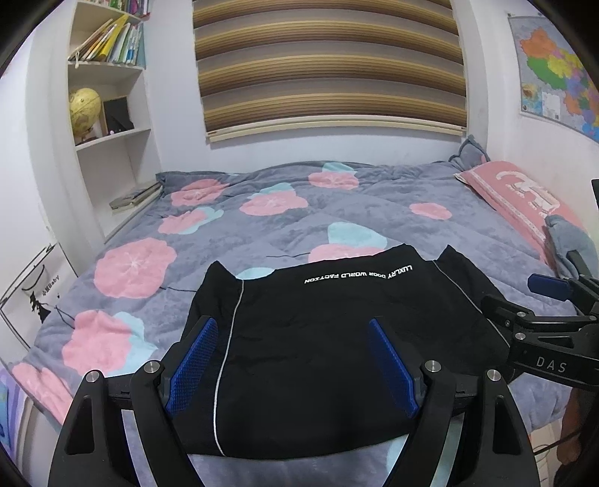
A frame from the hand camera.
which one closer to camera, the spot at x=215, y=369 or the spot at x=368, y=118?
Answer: the spot at x=215, y=369
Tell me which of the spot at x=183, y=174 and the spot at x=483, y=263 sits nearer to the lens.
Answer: the spot at x=483, y=263
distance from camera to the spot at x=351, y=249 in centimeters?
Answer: 55.8 centimetres
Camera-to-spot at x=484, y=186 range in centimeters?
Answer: 70.3 centimetres
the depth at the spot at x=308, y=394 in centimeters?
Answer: 19.9 centimetres
